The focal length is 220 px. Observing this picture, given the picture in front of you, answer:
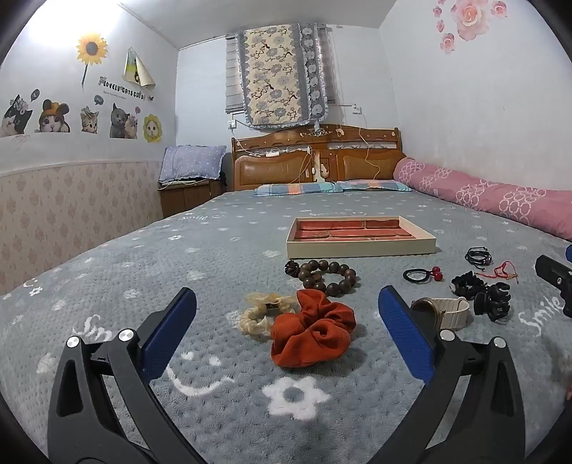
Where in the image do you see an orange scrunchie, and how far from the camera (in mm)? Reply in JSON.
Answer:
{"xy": [312, 333], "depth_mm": 175}

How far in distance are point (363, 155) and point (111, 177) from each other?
7.465ft

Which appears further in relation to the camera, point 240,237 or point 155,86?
point 155,86

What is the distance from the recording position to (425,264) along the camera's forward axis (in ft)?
1.200

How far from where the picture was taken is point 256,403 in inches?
5.20

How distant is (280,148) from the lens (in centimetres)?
217.0

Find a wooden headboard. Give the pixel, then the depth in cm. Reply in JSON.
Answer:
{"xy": [314, 157], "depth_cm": 208.0}

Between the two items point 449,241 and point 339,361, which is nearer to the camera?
point 339,361

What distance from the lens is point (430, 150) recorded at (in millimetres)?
1515

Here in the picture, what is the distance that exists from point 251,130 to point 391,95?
1.625 m

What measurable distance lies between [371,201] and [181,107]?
7.800ft

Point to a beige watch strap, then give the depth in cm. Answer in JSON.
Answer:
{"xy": [452, 312], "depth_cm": 17.5}

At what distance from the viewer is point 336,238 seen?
1.835ft

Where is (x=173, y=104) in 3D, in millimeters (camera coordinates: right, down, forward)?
(-1349, -1474, 2094)

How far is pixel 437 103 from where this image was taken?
1.238 metres

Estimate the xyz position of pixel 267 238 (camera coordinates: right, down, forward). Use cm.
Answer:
(-4.9, 3.1, 59.8)

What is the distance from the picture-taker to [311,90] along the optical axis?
194.5 cm

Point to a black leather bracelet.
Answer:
(478, 255)

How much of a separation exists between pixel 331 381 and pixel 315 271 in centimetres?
24.4

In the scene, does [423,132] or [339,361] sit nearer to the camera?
[339,361]

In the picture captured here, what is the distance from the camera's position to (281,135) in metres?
2.152

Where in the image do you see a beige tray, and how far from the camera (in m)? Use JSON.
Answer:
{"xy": [361, 247], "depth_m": 0.424}

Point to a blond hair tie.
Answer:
[259, 314]
